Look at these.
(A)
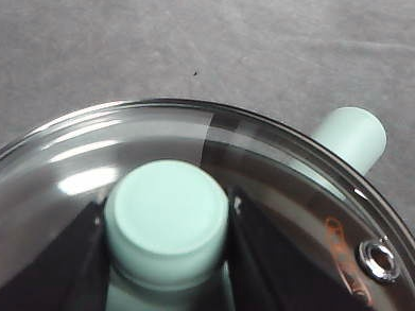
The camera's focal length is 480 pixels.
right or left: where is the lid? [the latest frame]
left
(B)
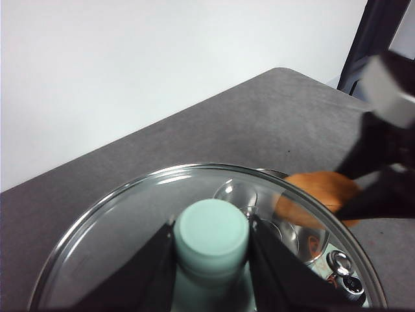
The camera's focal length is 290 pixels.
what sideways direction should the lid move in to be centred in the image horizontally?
right
